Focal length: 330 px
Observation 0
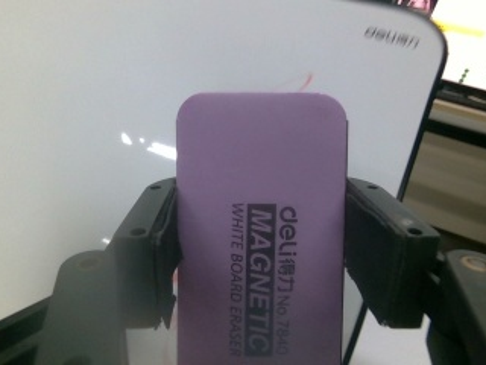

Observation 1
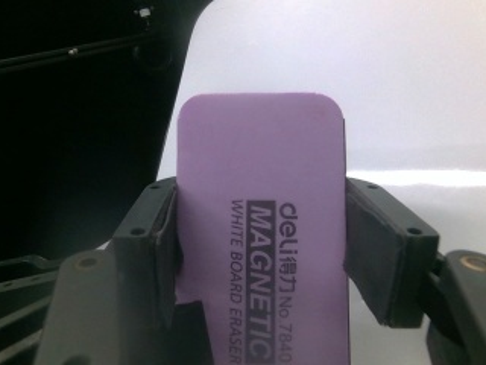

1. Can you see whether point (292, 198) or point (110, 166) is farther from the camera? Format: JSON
{"estimate": "point (110, 166)"}
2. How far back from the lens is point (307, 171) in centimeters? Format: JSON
{"estimate_cm": 8.6}
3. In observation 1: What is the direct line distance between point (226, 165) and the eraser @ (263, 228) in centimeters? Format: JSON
{"estimate_cm": 1.9}
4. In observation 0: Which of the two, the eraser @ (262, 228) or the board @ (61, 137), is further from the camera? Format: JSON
{"estimate": "board"}
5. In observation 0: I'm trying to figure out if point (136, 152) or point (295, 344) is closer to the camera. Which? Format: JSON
{"estimate": "point (295, 344)"}
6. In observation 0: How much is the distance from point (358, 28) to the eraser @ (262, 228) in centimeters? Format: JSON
{"estimate_cm": 16.4}
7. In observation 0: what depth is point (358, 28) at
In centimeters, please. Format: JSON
{"estimate_cm": 19.8}
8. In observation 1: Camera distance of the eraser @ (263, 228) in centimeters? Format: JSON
{"estimate_cm": 8.4}
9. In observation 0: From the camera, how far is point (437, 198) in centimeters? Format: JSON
{"estimate_cm": 135.6}
